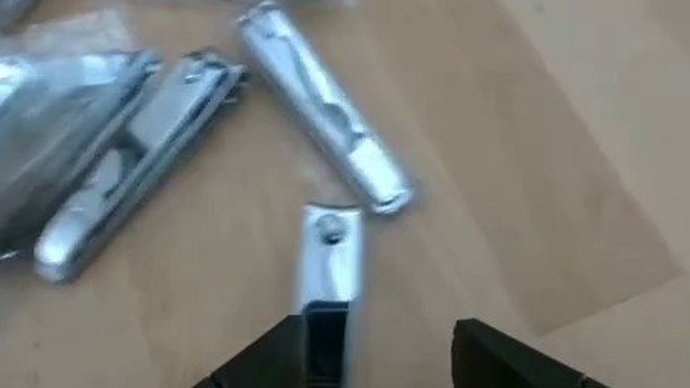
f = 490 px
If you ran np.flipud on the photo, which side would the thin silver metal clip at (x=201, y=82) appear on, right or left?
A. left
B. right
=> A
Should the camera pan right to bring the thin silver metal clip to the centre of the shot?
A. no
B. yes
=> A
